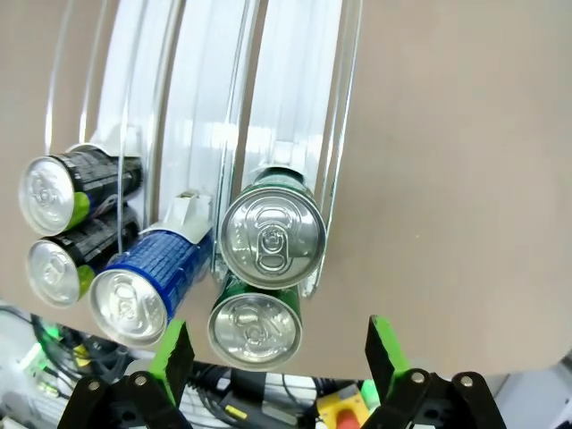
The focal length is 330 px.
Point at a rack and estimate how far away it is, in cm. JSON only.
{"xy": [295, 80], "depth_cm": 26.0}
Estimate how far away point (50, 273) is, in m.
0.179
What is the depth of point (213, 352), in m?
0.340
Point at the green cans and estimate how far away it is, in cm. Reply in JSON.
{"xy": [273, 233], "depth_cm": 15.3}
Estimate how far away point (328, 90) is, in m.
0.262
